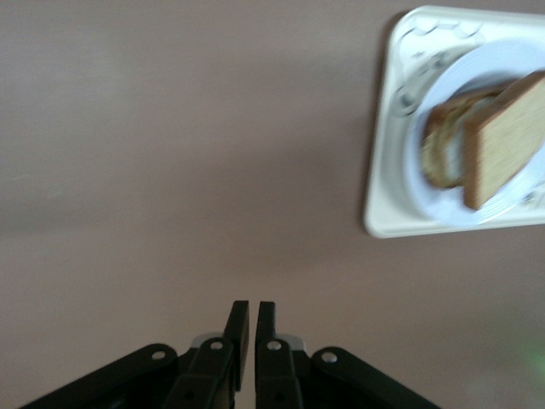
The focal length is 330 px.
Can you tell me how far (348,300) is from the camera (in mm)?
478

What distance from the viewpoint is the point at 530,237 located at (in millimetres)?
512

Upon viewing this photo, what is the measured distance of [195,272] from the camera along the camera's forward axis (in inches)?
15.98

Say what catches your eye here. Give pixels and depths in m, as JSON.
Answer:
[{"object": "slice", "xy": [502, 141], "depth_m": 0.328}]

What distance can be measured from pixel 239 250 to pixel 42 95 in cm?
25.6

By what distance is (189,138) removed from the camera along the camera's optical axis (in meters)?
0.348

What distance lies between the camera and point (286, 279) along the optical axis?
440mm

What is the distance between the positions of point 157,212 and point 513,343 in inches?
26.27

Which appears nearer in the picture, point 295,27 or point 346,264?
point 295,27

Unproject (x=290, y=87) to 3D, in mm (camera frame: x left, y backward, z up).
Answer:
(-17, -353, 129)

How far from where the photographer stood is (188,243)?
390 mm

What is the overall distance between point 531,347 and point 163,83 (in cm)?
77.1

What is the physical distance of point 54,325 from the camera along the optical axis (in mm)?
389

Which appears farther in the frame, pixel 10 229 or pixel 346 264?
pixel 346 264

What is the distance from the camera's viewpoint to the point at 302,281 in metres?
0.448

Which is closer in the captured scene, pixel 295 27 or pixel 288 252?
pixel 295 27

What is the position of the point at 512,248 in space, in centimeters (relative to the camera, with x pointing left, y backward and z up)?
(-37.1, -51.2, -6.3)

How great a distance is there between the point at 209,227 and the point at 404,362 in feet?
1.368
